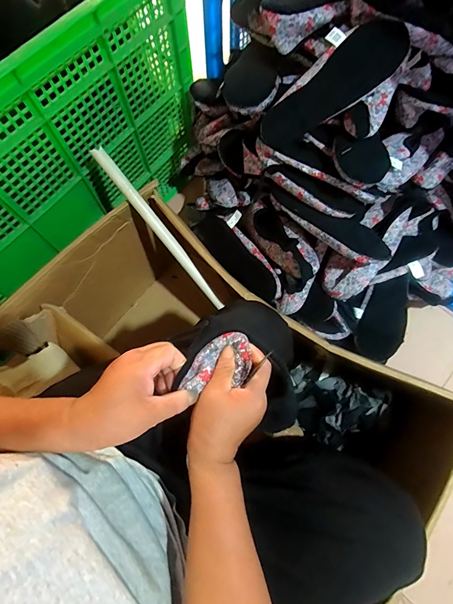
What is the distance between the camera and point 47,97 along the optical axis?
0.541 meters

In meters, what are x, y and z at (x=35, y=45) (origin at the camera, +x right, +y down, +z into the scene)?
(-0.269, -0.361, 0.475)

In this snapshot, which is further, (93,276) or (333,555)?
(93,276)

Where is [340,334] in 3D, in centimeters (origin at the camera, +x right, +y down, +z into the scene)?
(24.8, 7.0, 73.1)

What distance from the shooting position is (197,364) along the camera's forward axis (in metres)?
0.366

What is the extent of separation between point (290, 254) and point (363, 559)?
46.3 centimetres

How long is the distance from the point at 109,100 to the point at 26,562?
0.696 m

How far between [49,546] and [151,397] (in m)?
0.130

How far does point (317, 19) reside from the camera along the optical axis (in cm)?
55.3

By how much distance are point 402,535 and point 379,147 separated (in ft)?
1.861

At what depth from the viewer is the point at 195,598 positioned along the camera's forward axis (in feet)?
0.979

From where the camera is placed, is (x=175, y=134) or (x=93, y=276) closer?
(x=93, y=276)

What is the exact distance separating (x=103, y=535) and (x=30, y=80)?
0.598 metres

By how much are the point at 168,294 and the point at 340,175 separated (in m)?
0.548

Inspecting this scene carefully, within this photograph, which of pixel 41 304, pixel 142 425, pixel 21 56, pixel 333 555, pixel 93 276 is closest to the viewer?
pixel 142 425

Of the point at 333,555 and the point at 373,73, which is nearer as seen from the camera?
the point at 333,555

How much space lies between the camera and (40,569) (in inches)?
9.28

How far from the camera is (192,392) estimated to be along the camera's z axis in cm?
35.3

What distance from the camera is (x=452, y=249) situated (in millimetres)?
777

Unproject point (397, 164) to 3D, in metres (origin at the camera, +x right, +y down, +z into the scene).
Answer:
(0.303, -0.244, 0.598)

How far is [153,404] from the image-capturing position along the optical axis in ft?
1.062

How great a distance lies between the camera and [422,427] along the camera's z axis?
61.9cm

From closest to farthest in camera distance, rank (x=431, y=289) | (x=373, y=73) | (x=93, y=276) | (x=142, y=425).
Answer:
1. (x=142, y=425)
2. (x=373, y=73)
3. (x=93, y=276)
4. (x=431, y=289)
